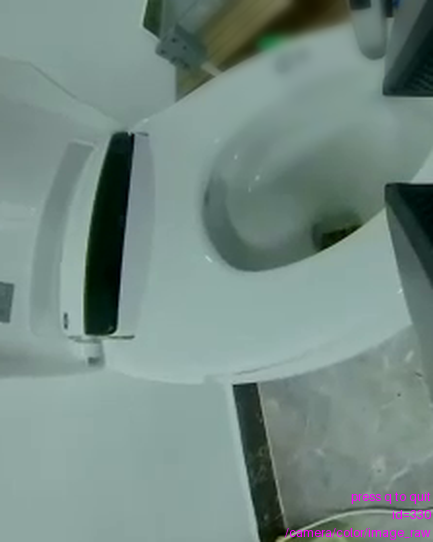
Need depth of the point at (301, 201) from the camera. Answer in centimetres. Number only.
50.8

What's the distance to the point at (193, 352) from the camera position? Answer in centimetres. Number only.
33.1

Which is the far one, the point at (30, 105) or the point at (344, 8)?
point at (344, 8)

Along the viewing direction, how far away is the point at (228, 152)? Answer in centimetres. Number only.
38.6

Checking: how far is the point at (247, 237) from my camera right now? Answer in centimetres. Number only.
49.1

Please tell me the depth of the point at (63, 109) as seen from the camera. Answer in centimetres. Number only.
41.0

